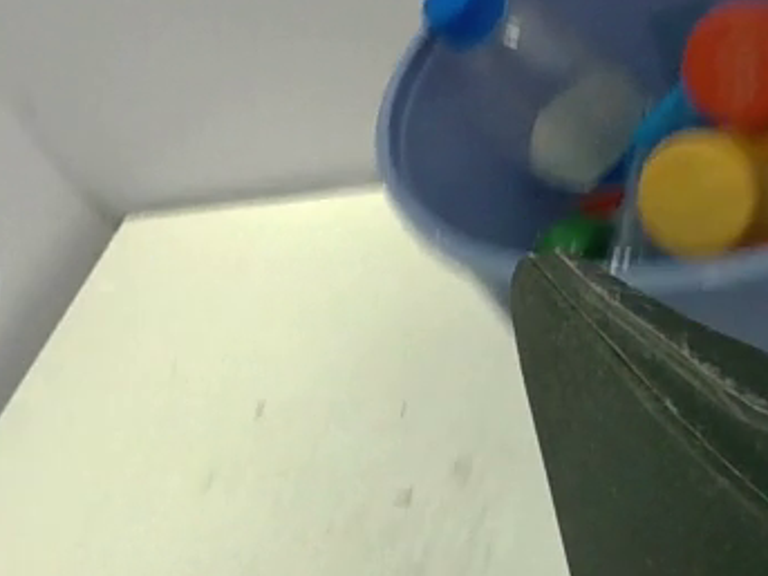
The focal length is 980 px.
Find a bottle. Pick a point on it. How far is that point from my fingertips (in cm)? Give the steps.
Where the fingertips would meet: at (248, 266), depth ≈ 14.9 cm
Bottle: at (563, 101), depth ≈ 39.9 cm
Ahead = object depth - fingertip depth = 39.9 - 14.9 = 25.0 cm
Right of the fingertips ≈ 12.4 cm
Down from the fingertips ≈ -3.6 cm
Straight-line distance = sqrt(ahead^2 + right^2 + down^2) = sqrt(25.0^2 + 12.4^2 + (-3.6)^2) = 28.1 cm
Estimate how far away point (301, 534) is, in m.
0.60
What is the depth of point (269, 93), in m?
0.82
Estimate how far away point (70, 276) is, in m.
1.03
